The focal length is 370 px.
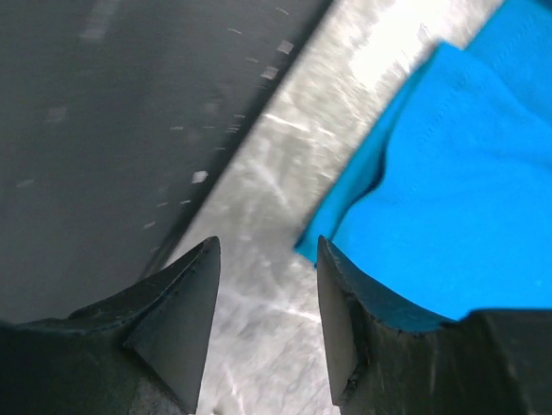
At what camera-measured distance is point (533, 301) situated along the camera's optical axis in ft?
0.613

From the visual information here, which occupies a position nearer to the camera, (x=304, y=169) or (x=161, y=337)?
(x=161, y=337)

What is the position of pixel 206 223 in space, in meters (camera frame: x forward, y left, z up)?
(0.171, 0.032, -0.007)

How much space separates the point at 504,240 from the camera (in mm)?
172

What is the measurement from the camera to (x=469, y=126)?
15.0 centimetres

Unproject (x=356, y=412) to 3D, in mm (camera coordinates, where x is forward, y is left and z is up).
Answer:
(80, -17, -44)

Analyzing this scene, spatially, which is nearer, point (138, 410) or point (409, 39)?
point (138, 410)

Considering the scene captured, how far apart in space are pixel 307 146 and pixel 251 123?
0.026 meters

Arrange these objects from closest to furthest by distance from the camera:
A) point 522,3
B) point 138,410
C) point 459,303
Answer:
point 138,410, point 522,3, point 459,303

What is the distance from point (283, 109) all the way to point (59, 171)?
98mm

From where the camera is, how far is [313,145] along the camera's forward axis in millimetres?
158

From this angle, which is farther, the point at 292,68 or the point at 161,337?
the point at 292,68

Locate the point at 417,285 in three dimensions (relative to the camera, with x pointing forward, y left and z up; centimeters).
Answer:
(17.9, -6.8, -3.7)

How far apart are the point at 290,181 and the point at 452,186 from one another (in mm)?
71

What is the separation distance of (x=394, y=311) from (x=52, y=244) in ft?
0.519

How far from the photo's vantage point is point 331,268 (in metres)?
0.108

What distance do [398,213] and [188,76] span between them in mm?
106

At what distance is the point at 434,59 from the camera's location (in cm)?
14.2

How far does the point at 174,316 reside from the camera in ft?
0.289

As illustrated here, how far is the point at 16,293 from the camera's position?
7.12 inches

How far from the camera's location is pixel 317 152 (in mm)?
159

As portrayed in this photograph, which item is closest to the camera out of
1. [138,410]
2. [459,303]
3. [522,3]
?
[138,410]

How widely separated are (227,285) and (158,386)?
0.106m
